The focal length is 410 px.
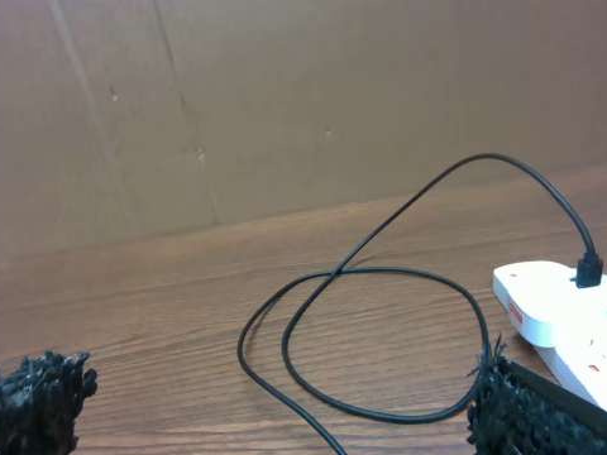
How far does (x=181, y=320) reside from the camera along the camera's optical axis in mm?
445

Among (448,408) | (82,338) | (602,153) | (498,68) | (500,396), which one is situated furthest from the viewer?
(602,153)

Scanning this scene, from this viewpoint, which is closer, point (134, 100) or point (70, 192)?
point (134, 100)

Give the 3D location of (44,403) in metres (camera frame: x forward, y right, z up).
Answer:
(0.077, -0.051, -0.035)

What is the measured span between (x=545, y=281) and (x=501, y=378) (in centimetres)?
26.3

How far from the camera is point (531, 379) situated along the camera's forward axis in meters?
0.081

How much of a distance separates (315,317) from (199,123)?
1.135 ft

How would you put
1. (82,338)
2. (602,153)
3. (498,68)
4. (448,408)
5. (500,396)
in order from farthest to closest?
(602,153)
(498,68)
(82,338)
(448,408)
(500,396)

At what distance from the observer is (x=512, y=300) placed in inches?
12.12

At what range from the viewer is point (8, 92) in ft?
1.895

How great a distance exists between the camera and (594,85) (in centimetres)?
56.4

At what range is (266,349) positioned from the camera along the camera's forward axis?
38.0cm

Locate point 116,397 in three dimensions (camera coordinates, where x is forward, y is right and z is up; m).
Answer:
(0.359, -0.167, -0.152)

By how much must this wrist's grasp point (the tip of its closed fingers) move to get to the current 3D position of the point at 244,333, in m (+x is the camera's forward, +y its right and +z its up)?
(0.307, -0.053, -0.069)

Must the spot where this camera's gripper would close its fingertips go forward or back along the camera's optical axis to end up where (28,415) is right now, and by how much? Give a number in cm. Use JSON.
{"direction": "back", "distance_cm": 2.3}

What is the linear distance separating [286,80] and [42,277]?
0.474 metres

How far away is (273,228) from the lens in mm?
611

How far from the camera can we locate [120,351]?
1.360 ft

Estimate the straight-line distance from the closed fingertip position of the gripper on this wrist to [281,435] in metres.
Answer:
0.234

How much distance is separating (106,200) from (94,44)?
23.2 cm

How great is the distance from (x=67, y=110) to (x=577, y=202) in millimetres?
701

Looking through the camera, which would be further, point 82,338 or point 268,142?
point 268,142

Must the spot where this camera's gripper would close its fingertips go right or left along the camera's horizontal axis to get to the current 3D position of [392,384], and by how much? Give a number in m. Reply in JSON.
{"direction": "right", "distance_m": 0.074}

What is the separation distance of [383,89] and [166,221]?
0.392 meters

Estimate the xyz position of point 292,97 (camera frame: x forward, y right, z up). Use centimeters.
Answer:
(57.7, -1.6, 18.3)

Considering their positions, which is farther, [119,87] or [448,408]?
[119,87]

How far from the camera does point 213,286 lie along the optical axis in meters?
0.496
